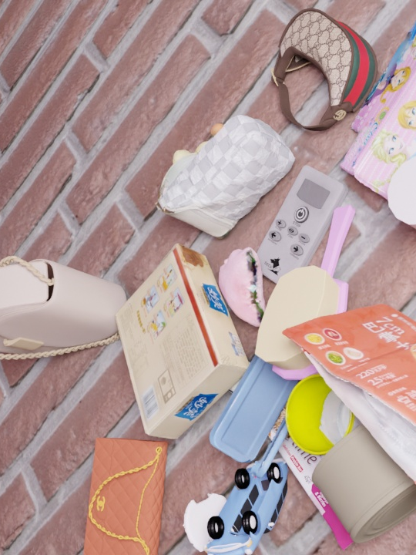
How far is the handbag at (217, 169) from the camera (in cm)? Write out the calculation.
Edge pixels: (268, 125), (176, 219)
Real size ≈ 17.3 cm
Apparent size = √((268 − 176)² + (219 − 125)²) = 132 px
Focal length ≈ 710 px
Distance = focal length × real size / apparent size = 710 × 17.3 / 132 = 93.1 cm
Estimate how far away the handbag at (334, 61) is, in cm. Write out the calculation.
Edge pixels: (318, 9), (318, 131)
Real size ≈ 15.7 cm
Apparent size = 131 − 9 = 122 px
Distance = focal length × real size / apparent size = 710 × 15.7 / 122 = 91.4 cm
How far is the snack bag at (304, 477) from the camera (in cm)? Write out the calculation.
Edge pixels: (286, 440), (352, 543)
Real size ≈ 14.1 cm
Apparent size = √((352 − 286)² + (543 − 440)²) = 122 px
Distance = focal length × real size / apparent size = 710 × 14.1 / 122 = 82.1 cm
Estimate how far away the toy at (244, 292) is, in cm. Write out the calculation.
Edge pixels: (246, 247), (253, 326)
Real size ≈ 10.2 cm
Apparent size = √((253 − 246)² + (326 − 247)²) = 79 px
Distance = focal length × real size / apparent size = 710 × 10.2 / 79 = 91.7 cm
